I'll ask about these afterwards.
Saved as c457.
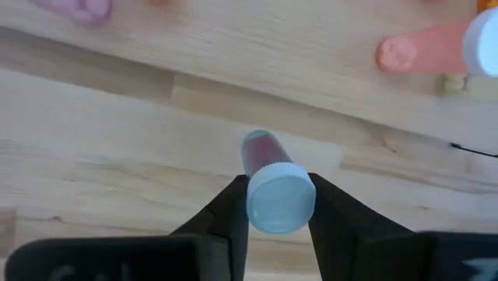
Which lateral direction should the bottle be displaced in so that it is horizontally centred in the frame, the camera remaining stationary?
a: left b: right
a
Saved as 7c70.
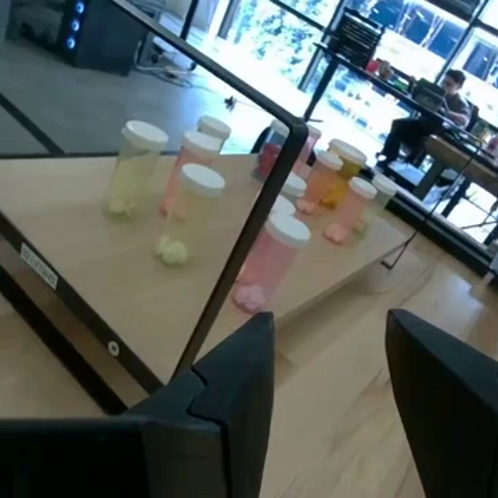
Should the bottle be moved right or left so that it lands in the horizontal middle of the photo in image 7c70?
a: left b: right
b
